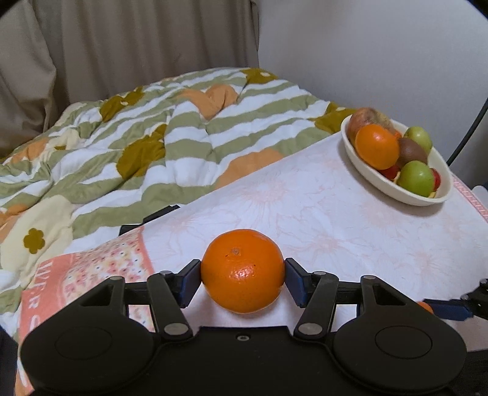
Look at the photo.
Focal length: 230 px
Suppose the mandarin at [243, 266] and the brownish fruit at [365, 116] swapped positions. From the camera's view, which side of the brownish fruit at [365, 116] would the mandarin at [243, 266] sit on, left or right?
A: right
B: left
A
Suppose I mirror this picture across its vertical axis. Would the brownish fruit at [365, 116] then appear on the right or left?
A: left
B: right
A
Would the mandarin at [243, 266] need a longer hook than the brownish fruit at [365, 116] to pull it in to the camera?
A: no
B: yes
A
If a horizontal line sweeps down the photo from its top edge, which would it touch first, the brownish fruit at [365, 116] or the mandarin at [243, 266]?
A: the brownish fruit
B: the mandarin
A
